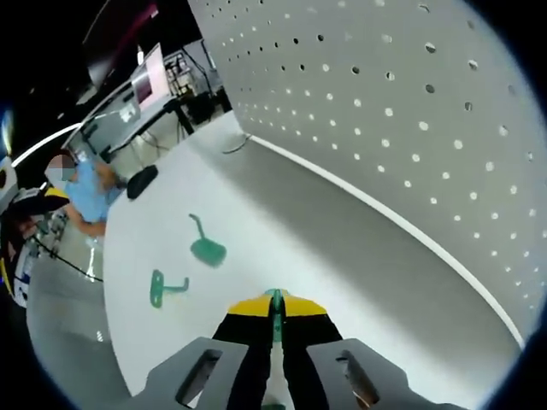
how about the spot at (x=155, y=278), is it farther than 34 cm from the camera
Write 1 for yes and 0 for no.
0
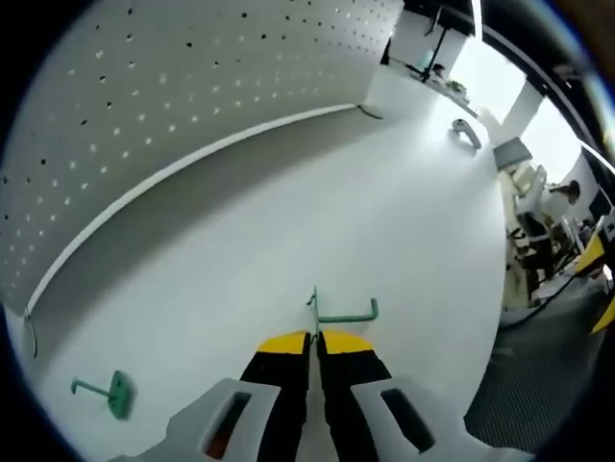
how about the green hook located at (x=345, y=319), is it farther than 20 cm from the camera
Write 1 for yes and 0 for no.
0
